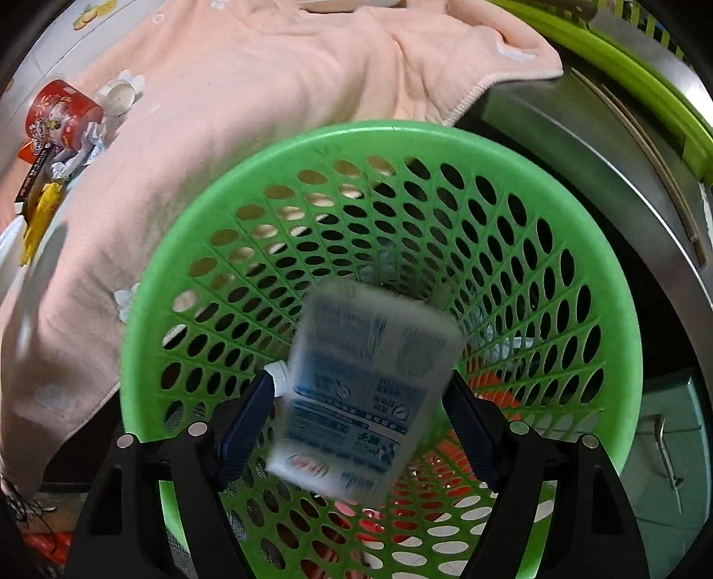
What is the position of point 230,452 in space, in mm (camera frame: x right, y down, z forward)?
(-38, 46, 69)

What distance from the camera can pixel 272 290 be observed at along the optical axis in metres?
0.218

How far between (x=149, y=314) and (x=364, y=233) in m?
0.170

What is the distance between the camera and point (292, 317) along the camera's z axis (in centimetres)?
25.1

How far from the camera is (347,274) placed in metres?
0.262

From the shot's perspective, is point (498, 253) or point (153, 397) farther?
point (498, 253)

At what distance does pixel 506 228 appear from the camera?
6.14 inches

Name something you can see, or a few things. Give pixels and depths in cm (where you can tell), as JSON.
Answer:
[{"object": "blue-and-white milk carton", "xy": [366, 388], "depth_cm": 9.8}, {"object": "green mesh basket", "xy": [250, 161]}]

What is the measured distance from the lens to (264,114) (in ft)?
0.406

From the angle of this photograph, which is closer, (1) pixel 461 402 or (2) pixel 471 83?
(1) pixel 461 402

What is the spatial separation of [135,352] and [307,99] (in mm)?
173

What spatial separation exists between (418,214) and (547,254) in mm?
101

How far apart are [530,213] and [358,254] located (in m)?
0.150

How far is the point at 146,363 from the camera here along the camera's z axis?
0.112 meters

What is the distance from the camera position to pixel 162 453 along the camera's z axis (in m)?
0.058

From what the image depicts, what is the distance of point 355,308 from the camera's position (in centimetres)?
10.3

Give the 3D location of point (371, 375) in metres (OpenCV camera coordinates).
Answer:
(0.006, 0.027, 0.098)

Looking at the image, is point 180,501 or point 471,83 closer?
point 180,501
